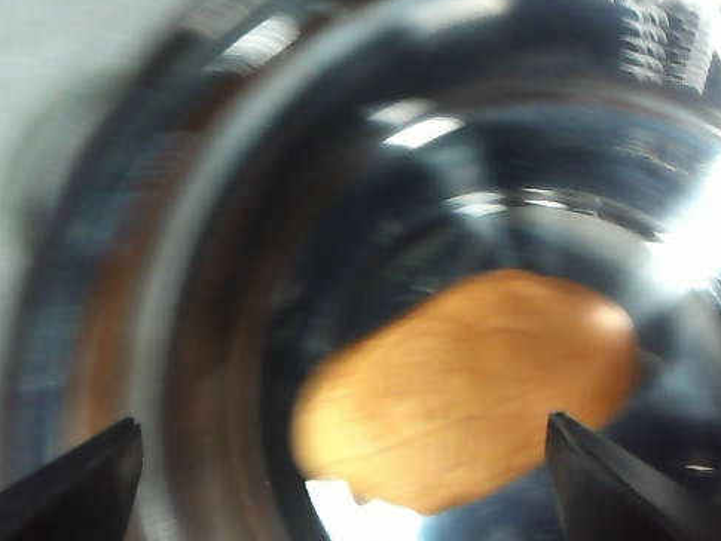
At what distance from the camera does point 687,210 appear (centimeters)?

19.0

For the log: distance between point 344,229 and point 156,265 (centimeters)?

6.4

Relative to the camera, is point 156,265 nearer than point 473,431?

nope

Depth estimate for point 49,391, please. In centimeters, please.

17.6

How far from the camera would you say point 191,34 is (centimeters)?

16.9

camera to point 344,229 longer than camera to point 510,280?

yep

What's the straight distance from point 473,431 over to point 191,34 (centimeters)?

11.9

